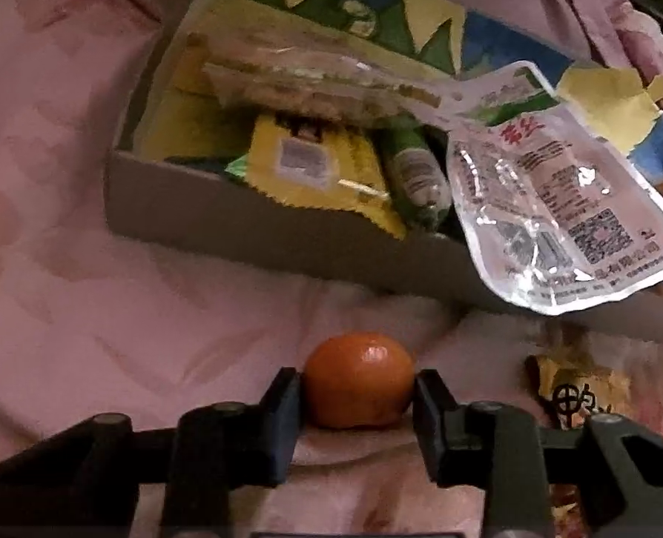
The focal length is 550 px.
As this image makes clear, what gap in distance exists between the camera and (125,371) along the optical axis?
0.147 m

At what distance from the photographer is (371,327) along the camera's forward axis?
0.190 metres

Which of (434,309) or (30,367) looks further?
(434,309)

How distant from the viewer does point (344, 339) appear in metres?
0.142

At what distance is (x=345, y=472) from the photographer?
0.510 ft

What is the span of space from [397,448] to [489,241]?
0.237ft

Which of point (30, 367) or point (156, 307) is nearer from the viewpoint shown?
point (30, 367)

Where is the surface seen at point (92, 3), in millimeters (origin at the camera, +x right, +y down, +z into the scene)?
(-124, -134, 239)

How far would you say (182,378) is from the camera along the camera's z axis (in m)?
0.154

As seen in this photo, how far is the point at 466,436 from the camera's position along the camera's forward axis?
10.6 cm

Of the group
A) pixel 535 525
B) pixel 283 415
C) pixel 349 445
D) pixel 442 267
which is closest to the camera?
pixel 535 525

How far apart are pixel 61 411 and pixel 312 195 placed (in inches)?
3.71

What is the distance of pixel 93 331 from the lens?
0.494 feet

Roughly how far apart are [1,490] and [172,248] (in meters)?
0.121

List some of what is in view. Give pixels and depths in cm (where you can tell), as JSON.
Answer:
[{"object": "shallow cardboard box", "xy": [279, 242], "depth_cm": 17.9}, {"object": "clear pouch", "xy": [562, 212]}, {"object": "orange mandarin", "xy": [360, 379], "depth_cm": 13.6}]

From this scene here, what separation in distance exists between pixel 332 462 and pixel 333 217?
0.074 meters

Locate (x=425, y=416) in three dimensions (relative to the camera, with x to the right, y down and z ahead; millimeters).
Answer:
(21, 34, 122)

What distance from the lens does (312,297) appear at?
18.9 centimetres
